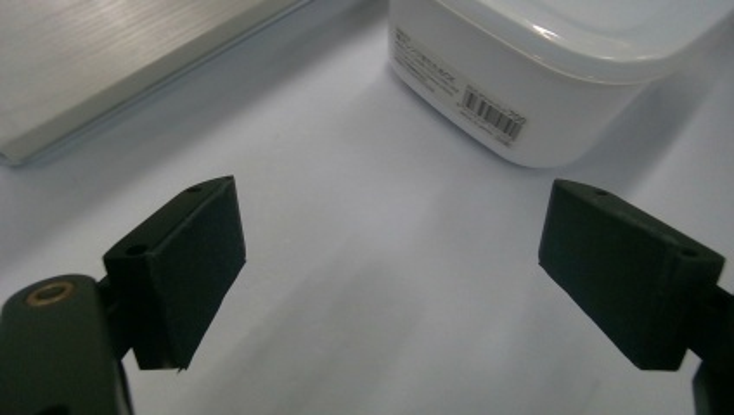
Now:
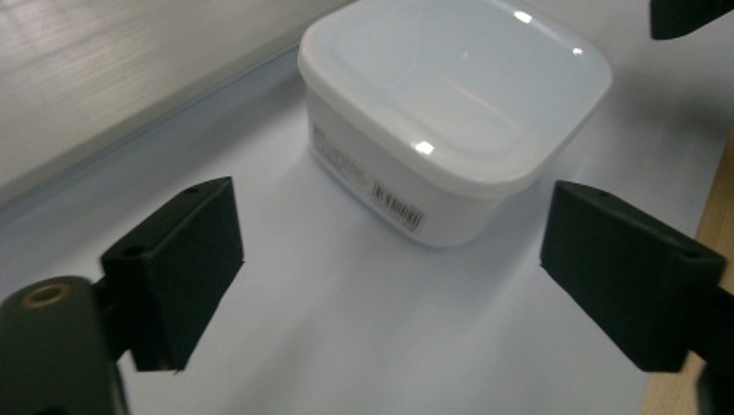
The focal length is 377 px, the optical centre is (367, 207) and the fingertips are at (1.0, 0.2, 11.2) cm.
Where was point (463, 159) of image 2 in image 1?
[586, 36]
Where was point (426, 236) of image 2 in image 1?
[525, 151]
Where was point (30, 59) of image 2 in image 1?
out of view
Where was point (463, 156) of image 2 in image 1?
[587, 32]
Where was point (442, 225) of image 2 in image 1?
[547, 134]
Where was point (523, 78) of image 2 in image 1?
out of view
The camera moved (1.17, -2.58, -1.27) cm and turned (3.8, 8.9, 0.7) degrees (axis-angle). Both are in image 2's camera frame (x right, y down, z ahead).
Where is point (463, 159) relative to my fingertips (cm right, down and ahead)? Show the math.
In image 1: (586, 36)
Lens distortion: small
Corrected for the turn = (586, 36) rotated by (-3.8, -8.9, -0.7) degrees = (507, 74)
Parallax in y = 74 - 159 = -85 px
Pixels from centre = 74 - 207 = -133 px
Depth = (focal length * move down - pixels from centre * move ahead) / parallax = (377 * (-2.58) - (-133) * (-1.27)) / (-85) = (-972.66 - 168.91) / (-85) = -1141.57 / (-85) = 13.4 cm
Right of the camera = (x - centre x) * depth / focal length = (463 - 367) * 13.4 / 377 = 3.4 cm
Down from the camera = (y - centre y) * depth / focal length = (159 - 207) * 13.4 / 377 = -1.7 cm
Offset = (right, down, depth) - fingertips = (3.4, -1.7, 13.4) - (1.0, 0.2, 11.2) = (2.4, -1.9, 2.2) cm
Between the fingers? no
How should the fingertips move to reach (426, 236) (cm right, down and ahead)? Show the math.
In image 1: (525, 151)
Lens distortion: small
Corrected for the turn = (525, 151) rotated by (-3.8, -8.9, -0.7) degrees = (458, 177)
Parallax in y = 177 - 236 = -59 px
Pixels from centre = 177 - 207 = -30 px
Depth = (focal length * move down - pixels from centre * move ahead) / parallax = (377 * (-2.58) - (-30) * (-1.27)) / (-59) = (-972.66 - 38.1) / (-59) = -1010.76 / (-59) = 17.1 cm
Right of the camera = (x - centre x) * depth / focal length = (426 - 367) * 17.1 / 377 = 2.7 cm
Down from the camera = (y - centre y) * depth / focal length = (236 - 207) * 17.1 / 377 = 1.3 cm
Offset = (right, down, depth) - fingertips = (2.7, 1.3, 17.1) - (1.0, 0.2, 11.2) = (1.7, 1.1, 5.9) cm
Between the fingers? no
